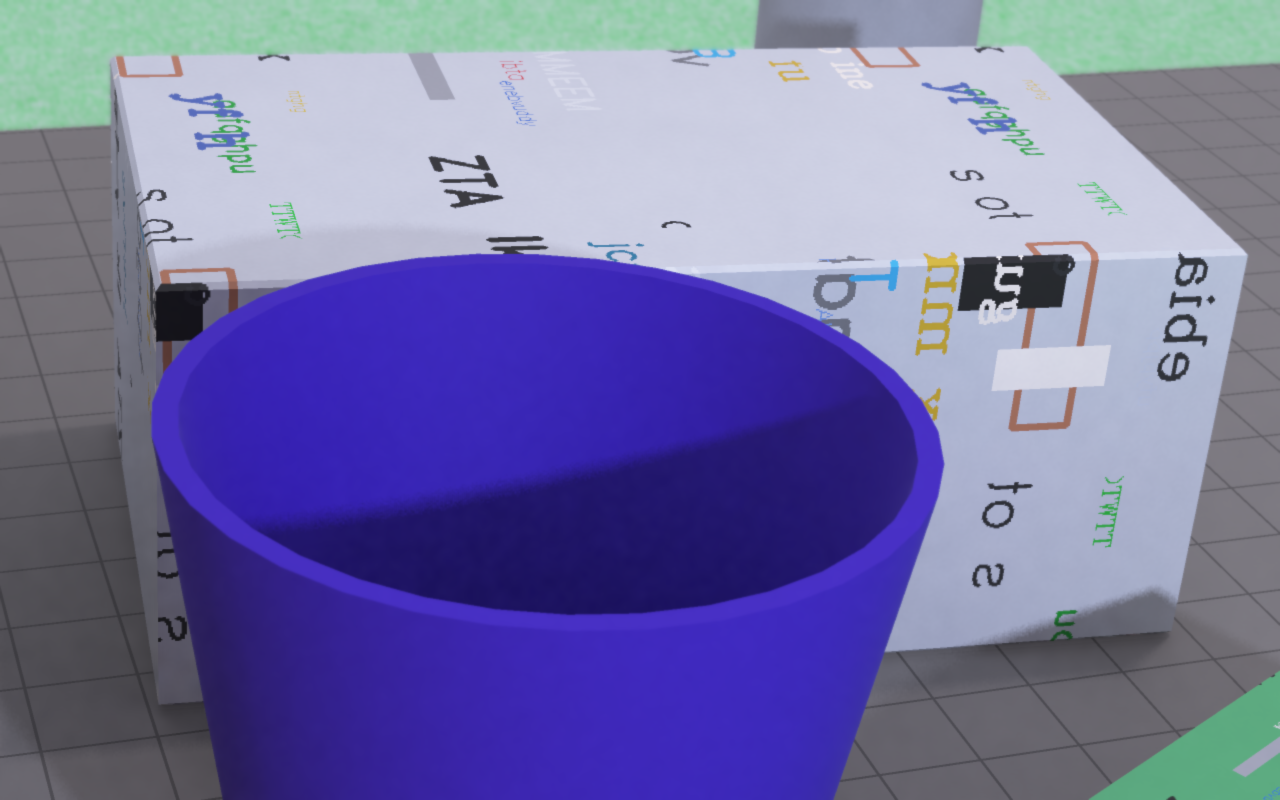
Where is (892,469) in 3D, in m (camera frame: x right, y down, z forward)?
(0.030, 0.008, 0.311)

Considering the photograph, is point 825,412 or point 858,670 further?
point 825,412

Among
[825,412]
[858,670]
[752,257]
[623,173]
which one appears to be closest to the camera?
[858,670]

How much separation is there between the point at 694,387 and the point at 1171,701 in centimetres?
11.8

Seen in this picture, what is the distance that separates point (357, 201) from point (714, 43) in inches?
112.12

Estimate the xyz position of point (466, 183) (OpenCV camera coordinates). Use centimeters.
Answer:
(-2.6, -3.3, 39.9)

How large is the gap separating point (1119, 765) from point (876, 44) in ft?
0.724

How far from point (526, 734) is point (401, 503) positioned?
7.9 cm

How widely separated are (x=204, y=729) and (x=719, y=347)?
106 mm

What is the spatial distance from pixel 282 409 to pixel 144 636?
0.310ft

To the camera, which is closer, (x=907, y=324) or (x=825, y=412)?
(x=825, y=412)

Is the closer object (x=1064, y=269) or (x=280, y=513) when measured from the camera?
(x=280, y=513)

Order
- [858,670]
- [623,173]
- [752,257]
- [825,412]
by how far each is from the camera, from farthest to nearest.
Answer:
1. [623,173]
2. [752,257]
3. [825,412]
4. [858,670]

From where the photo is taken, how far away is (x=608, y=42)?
3178 millimetres

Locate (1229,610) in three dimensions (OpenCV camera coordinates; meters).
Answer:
(0.099, 0.035, 0.440)

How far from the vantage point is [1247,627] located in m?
0.436

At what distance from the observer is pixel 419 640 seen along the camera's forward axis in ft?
0.867

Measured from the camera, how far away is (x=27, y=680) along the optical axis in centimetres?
39.4

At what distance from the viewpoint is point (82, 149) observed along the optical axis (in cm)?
57.8

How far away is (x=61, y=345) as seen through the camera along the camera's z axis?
493mm

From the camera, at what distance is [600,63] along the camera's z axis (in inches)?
17.74

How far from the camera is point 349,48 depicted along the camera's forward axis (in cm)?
308.9

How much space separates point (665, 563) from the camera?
1.141 ft
